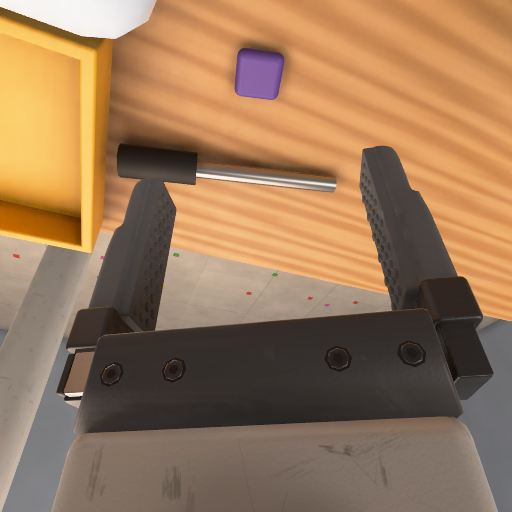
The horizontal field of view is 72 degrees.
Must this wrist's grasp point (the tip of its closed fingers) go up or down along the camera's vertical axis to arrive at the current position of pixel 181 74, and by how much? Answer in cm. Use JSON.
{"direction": "up", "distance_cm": 7.7}

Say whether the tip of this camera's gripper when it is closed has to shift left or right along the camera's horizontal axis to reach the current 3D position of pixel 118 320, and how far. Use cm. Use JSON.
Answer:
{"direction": "left", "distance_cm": 3.8}

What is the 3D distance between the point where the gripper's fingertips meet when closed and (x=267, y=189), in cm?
14.7

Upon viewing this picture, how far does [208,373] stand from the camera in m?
0.068

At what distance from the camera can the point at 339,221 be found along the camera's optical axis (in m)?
0.301

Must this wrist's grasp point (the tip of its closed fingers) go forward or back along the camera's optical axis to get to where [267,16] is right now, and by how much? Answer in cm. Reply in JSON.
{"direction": "forward", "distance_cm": 5.3}

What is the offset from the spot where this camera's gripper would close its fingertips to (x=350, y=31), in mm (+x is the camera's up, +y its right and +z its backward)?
(91, 48, -59)

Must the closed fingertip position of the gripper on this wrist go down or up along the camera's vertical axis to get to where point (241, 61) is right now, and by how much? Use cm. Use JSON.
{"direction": "up", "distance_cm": 7.8}

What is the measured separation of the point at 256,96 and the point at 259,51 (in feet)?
0.077

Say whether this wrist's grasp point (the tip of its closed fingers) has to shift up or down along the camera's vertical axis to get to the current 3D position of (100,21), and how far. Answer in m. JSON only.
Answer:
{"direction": "up", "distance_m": 0.063}

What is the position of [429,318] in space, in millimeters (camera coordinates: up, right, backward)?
(-12, 33, -67)

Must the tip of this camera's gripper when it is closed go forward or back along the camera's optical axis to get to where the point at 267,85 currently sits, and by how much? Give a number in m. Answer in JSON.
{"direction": "forward", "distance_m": 0.073}

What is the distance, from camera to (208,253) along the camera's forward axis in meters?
0.335

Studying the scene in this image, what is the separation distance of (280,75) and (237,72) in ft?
0.079

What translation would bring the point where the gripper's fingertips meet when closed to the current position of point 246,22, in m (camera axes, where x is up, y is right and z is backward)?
(0.093, -0.007, -0.055)

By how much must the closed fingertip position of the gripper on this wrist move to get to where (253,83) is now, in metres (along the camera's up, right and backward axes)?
(0.070, -0.004, -0.072)

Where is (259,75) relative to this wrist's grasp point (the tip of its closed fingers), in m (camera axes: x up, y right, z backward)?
(0.073, 0.000, -0.069)

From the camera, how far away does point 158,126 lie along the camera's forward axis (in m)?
0.229

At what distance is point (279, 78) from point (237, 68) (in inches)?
0.94

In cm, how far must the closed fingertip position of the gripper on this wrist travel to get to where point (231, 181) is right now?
12.5
